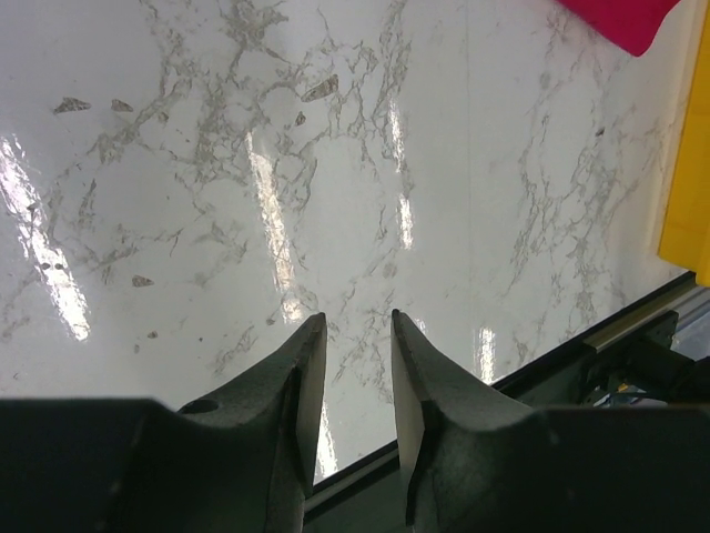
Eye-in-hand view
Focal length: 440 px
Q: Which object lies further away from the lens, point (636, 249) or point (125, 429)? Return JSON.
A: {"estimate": "point (636, 249)"}
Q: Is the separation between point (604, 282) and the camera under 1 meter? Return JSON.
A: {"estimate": true}
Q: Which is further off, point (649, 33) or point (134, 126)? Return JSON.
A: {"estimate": "point (649, 33)"}
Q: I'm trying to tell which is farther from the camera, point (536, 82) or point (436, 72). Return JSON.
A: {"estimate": "point (536, 82)"}
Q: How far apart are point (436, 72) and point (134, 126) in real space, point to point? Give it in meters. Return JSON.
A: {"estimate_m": 0.189}
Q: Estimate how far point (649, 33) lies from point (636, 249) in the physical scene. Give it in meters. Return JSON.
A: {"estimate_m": 0.233}
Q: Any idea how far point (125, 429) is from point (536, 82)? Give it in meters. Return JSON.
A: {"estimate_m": 0.375}
